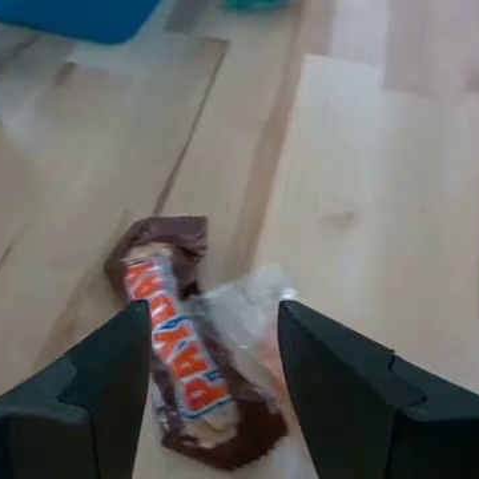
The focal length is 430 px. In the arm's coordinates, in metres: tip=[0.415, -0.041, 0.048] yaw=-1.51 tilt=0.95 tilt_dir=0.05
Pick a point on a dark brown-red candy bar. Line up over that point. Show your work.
Dark brown-red candy bar: at (228, 445)
Where the gripper would land: (209, 352)
Gap right in the image: about 0.006 m
Gap up in the image: about -0.023 m
Image right, in the arm's axes = (cos(yaw), sin(yaw)) = (cos(-1.51), sin(-1.51)) = (0.061, -0.998)
Image up, in the arm's axes = (-sin(yaw), cos(yaw)) = (0.998, 0.061)
Move = gap right * image right + gap up * image up = 0.006 * (0.061, -0.998) + (-0.023) * (0.998, 0.061) = (-0.023, -0.007) m
Goal = tip + move = (0.415, -0.041) + (-0.023, -0.007) = (0.392, -0.048) m
Distance to move = sqrt((-0.023)^2 + (-0.007)^2) = 0.024 m
Already lined up (within 0.02 m)? 0.024 >= 0.02, so no
